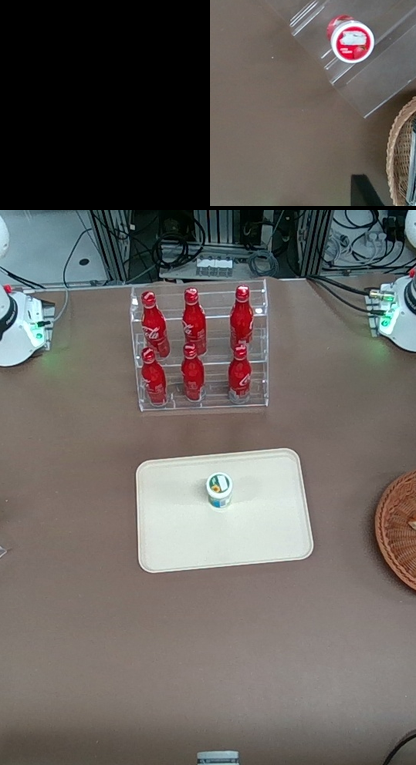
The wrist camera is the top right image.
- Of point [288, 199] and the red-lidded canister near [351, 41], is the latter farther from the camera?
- No.
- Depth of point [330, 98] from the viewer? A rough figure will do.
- 62 centimetres.
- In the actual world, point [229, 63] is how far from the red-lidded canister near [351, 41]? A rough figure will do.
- 27 centimetres.
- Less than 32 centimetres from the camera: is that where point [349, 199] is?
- No.
